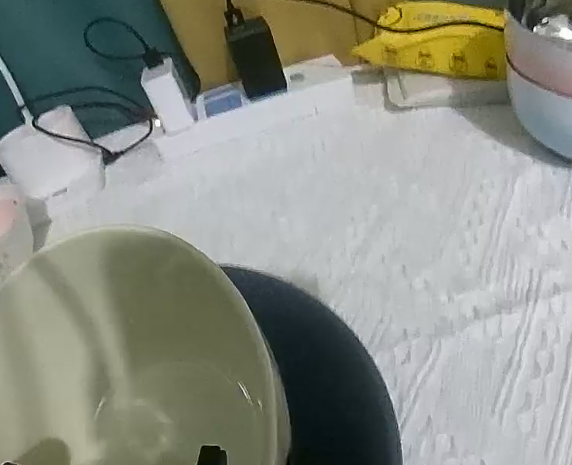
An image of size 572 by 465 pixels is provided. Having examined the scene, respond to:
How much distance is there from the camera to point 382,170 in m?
0.34

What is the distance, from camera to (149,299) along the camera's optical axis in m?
0.15

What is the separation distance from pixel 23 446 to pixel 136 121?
0.40 metres

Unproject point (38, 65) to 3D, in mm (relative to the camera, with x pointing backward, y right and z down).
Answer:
(-406, -237, -178)

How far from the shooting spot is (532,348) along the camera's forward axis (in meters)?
0.21

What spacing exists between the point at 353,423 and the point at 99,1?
44.9 centimetres

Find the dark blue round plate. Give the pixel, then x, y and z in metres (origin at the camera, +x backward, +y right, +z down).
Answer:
(338, 371), at (-0.137, 0.016, 0.041)

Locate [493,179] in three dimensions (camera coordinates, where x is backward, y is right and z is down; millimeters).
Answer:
(-304, 142, -42)

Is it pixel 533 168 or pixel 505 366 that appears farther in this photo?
pixel 533 168

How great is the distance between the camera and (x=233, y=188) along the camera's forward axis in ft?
1.19

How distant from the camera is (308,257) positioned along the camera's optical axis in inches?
11.41

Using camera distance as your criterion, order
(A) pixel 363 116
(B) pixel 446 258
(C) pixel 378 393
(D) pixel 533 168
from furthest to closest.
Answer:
(A) pixel 363 116 → (D) pixel 533 168 → (B) pixel 446 258 → (C) pixel 378 393

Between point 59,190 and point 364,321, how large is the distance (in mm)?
326

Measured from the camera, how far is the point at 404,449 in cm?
18.8

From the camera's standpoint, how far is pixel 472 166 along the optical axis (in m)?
0.32

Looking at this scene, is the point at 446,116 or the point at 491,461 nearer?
the point at 491,461

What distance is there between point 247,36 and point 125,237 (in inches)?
11.45

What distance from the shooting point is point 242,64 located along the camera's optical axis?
395 millimetres
